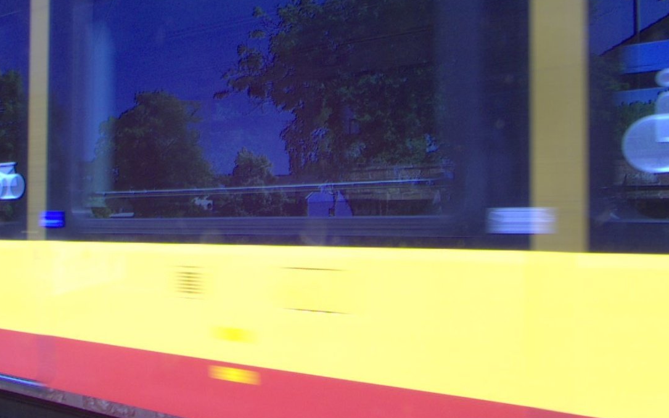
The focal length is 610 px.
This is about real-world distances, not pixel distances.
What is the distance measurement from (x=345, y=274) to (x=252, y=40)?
101cm

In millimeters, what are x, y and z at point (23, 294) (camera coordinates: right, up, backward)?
(-1746, -461, -3236)

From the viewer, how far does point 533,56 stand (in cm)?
198

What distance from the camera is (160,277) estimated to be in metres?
2.76

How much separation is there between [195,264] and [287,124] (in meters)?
0.74

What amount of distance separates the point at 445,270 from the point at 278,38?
1092mm

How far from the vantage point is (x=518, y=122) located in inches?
81.4

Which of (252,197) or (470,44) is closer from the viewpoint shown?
(470,44)

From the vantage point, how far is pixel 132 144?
6.31 m

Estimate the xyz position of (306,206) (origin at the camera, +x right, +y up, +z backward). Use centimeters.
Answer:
(-12, 1, -243)

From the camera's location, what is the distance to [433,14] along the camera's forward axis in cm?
222

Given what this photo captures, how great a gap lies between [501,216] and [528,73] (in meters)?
0.46

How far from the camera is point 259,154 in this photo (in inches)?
98.4

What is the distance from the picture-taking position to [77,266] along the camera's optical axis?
119 inches

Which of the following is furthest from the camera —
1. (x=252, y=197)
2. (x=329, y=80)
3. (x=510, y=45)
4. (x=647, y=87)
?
(x=647, y=87)

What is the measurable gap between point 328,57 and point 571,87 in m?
1.29

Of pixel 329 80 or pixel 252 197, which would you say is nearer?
pixel 252 197

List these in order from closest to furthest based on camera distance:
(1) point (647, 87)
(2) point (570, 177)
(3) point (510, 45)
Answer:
(2) point (570, 177) < (3) point (510, 45) < (1) point (647, 87)

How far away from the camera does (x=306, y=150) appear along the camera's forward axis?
245 centimetres

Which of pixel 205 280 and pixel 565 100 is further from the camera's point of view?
pixel 205 280

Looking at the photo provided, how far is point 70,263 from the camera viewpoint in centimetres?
306

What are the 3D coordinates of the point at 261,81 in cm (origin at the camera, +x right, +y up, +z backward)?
(-30, 51, -248)

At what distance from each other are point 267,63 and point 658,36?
292cm
